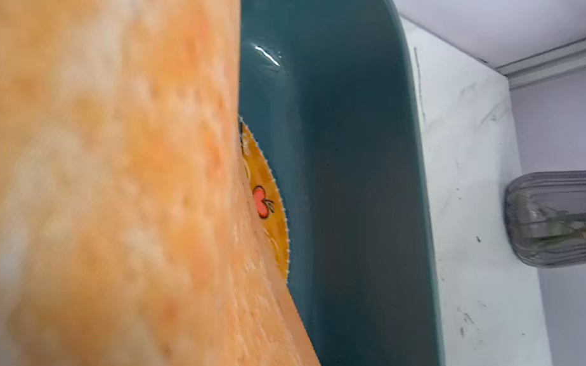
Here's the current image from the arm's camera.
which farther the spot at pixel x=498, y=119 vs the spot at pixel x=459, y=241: The spot at pixel x=498, y=119
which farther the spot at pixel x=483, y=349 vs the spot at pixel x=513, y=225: The spot at pixel x=513, y=225
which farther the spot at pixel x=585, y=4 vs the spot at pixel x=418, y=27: The spot at pixel x=585, y=4
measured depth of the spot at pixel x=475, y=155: 52.8cm
